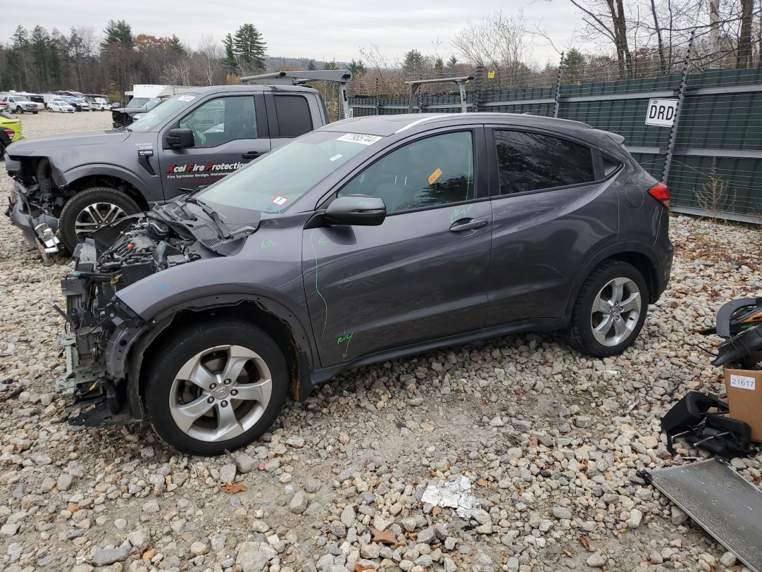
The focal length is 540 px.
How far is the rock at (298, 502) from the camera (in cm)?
275.0
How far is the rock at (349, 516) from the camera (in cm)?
268.0
